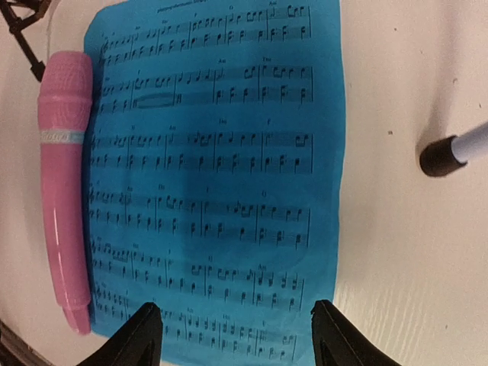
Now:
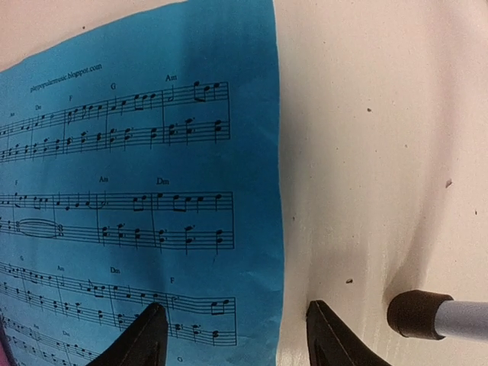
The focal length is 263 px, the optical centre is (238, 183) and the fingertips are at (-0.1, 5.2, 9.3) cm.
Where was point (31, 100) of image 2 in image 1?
[158, 17]
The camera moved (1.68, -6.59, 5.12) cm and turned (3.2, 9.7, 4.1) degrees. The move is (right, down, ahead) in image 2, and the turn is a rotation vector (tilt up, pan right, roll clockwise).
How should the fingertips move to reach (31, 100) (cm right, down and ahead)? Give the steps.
In image 1: (158, 17)
Lens distortion: too large to triangulate
Depth by eye ≈ 10.9 cm
Right of the camera ≈ -11.5 cm
Down from the camera ≈ -4.6 cm
From the fingertips = (right, down, depth) - fingertips = (-11.5, -4.6, 10.9) - (-0.1, 5.2, 9.3) = (-11.4, -9.8, 1.6) cm
Between the fingers? no
